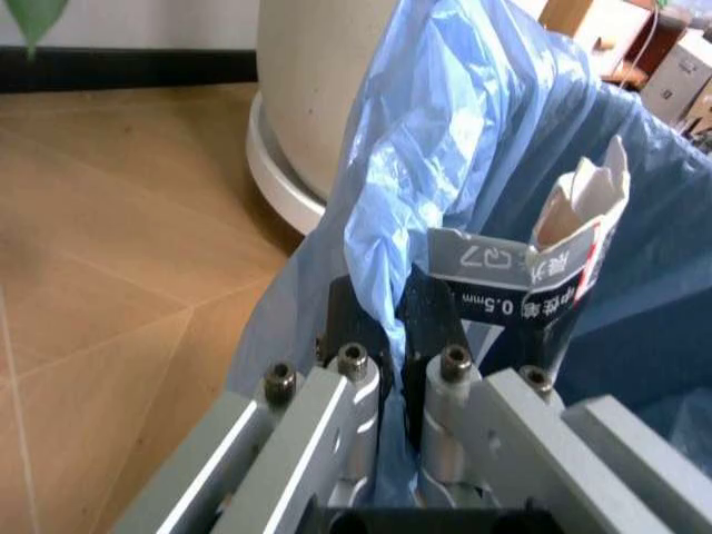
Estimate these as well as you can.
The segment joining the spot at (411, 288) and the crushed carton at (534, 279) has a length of 1.4 in.
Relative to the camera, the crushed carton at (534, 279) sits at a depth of 4.1 in.
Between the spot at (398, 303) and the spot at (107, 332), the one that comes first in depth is the spot at (398, 303).
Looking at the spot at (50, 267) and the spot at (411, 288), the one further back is the spot at (50, 267).
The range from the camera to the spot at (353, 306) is 4.2 in.
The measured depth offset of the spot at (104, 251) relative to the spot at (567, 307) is 16.0 in.
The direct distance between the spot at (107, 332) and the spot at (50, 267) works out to 4.4 in.
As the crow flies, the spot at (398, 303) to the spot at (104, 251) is 22.0 in.
